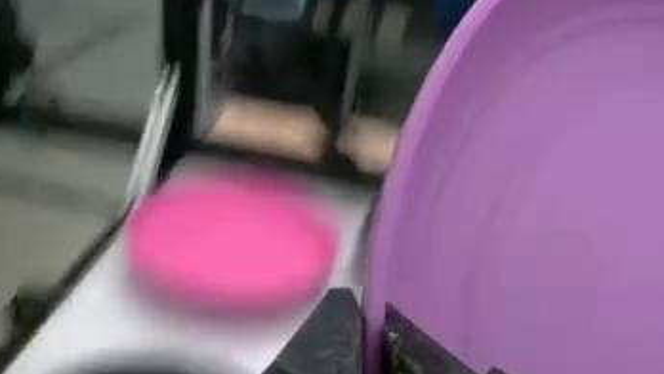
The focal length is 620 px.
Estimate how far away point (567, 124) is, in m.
0.138
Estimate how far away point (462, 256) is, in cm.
12.7
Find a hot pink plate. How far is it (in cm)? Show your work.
Pixel: (229, 237)
Opposite edges: (130, 254), (335, 234)
Size in pixels = √((335 − 130)² + (254 − 234)²) = 206 px
Real size ≈ 18.4 cm
Depth = focal length × real size / size in pixels = 620 × 18.4 / 206 = 55.4 cm
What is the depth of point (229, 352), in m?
0.464
